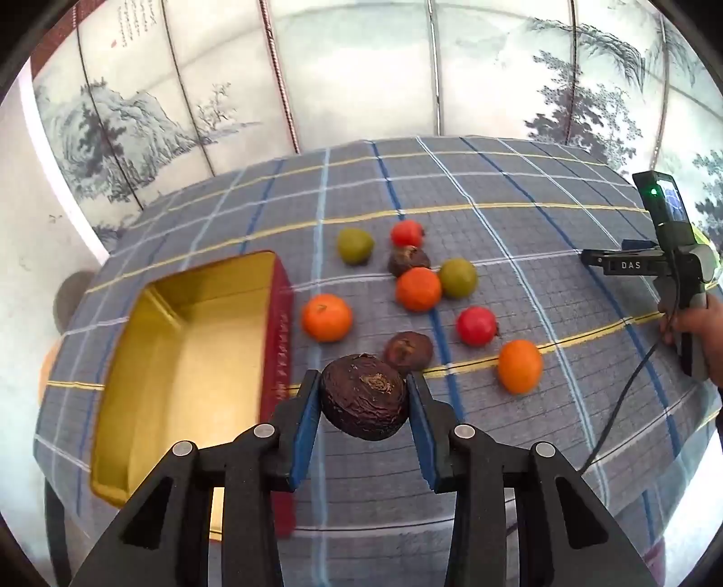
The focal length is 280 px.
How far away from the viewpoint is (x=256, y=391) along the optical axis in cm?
20.6

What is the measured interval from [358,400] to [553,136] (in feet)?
3.594

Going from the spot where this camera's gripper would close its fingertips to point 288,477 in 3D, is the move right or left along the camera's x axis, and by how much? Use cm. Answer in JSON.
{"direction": "left", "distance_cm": 2.0}

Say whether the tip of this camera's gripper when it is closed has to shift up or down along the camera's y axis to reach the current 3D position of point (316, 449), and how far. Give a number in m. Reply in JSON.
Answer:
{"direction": "down", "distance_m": 0.065}

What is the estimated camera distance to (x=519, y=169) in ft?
1.346

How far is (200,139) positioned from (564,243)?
1.281m

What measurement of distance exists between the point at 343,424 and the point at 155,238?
1.777 ft

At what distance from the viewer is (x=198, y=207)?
1.526 feet

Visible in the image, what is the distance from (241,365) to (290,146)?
874mm

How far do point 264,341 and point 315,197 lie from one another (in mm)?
292

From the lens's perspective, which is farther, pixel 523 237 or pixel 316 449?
pixel 523 237

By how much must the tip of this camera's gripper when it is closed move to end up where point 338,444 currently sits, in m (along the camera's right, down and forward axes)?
(-0.016, 0.061, 0.043)

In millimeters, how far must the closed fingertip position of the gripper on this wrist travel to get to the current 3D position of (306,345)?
109

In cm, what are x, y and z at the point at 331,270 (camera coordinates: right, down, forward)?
(-3.2, -3.6, 28.5)

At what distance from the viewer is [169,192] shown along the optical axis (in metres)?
1.029

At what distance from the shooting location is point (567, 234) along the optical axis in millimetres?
282

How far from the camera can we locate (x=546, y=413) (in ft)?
0.529

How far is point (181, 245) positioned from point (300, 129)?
25.01 inches

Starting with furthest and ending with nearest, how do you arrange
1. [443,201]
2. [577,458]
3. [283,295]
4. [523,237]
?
1. [443,201]
2. [523,237]
3. [283,295]
4. [577,458]

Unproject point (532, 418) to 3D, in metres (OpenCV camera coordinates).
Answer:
(0.123, 0.082, 0.161)

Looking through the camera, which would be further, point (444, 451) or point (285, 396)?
point (285, 396)

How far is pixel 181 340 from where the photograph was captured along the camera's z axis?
25.0cm

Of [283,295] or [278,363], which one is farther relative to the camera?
[283,295]

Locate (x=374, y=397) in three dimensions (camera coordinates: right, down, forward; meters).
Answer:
(0.004, 0.035, 0.101)

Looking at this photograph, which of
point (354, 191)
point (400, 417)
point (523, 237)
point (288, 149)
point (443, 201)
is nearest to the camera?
point (400, 417)

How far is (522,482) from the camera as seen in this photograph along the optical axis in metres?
0.061

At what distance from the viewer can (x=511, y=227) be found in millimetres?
298
